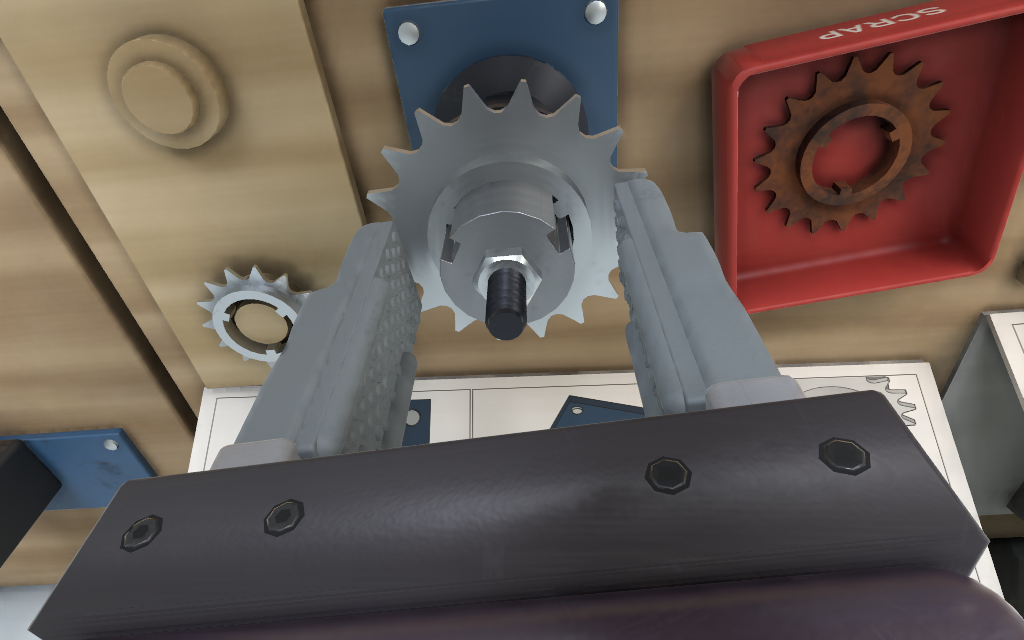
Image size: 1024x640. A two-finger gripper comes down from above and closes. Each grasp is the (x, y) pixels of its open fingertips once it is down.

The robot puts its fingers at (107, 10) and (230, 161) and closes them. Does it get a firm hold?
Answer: Yes

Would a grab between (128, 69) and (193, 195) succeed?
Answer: No

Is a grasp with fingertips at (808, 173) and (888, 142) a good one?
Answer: No

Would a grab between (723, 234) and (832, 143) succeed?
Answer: No

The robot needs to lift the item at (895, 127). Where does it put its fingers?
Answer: [[786, 211], [914, 82]]

